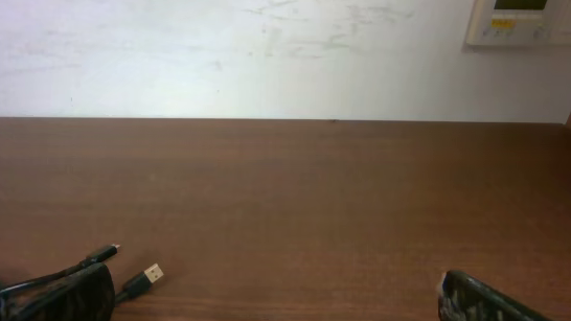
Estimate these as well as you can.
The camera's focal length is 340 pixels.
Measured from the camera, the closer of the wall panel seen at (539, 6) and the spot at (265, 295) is the spot at (265, 295).
